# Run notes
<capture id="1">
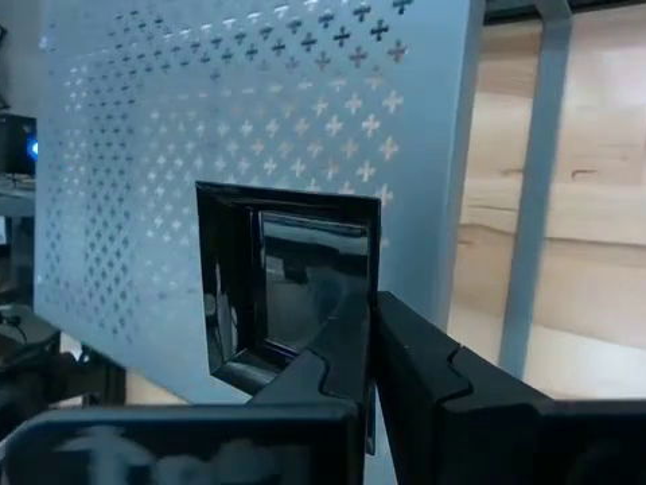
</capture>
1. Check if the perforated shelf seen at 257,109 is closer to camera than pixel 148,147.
yes
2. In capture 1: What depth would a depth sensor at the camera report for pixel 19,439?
3.3 cm
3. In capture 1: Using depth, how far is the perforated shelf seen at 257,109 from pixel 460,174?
9.4 cm
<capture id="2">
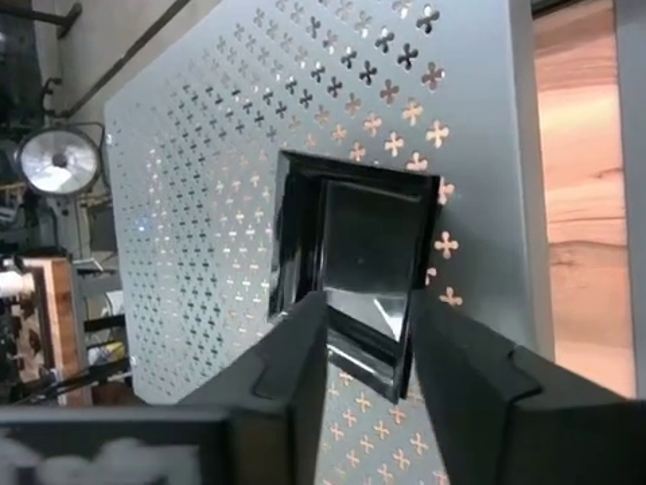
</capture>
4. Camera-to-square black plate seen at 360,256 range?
13.7 cm
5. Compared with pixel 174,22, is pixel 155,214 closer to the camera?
yes
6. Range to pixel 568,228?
23.9 cm
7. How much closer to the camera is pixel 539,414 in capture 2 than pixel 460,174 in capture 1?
8.6 cm
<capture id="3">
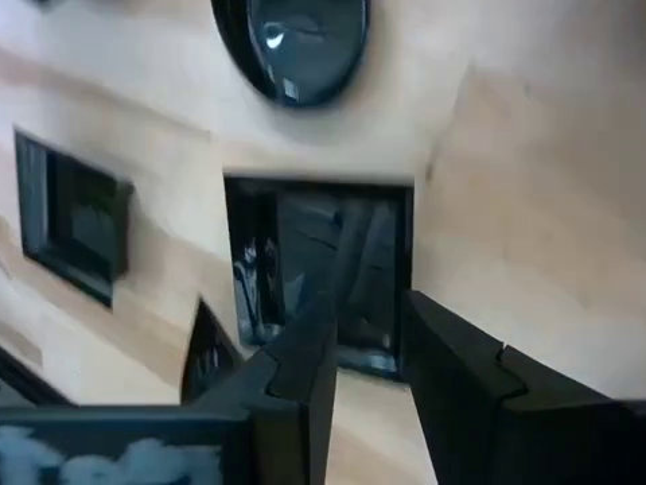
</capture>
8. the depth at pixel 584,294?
11.3 cm
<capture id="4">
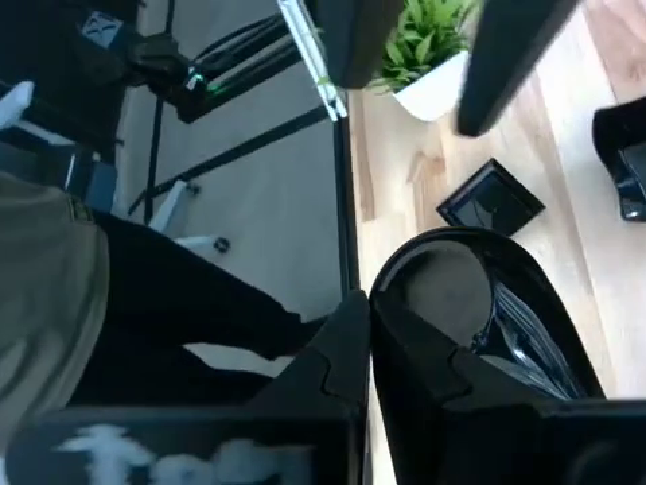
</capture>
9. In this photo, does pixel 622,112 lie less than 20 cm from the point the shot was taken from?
no
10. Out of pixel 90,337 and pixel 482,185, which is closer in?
pixel 482,185
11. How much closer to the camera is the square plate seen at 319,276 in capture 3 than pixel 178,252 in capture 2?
11.7 cm
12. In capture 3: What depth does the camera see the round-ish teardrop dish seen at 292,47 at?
12.6 cm
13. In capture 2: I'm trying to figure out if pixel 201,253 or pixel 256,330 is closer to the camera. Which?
pixel 256,330
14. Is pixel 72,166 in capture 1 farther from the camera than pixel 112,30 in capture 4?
no
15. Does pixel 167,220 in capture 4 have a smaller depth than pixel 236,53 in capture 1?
no
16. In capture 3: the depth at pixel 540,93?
10.6 cm
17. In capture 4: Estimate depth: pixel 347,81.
7.7 cm
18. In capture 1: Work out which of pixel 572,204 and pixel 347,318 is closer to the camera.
pixel 347,318
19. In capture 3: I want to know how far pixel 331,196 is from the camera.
13.7 cm
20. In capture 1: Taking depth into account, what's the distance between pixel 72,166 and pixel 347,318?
27.6 cm
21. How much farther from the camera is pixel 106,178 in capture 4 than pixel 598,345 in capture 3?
141.5 cm
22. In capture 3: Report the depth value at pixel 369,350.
14.5 cm
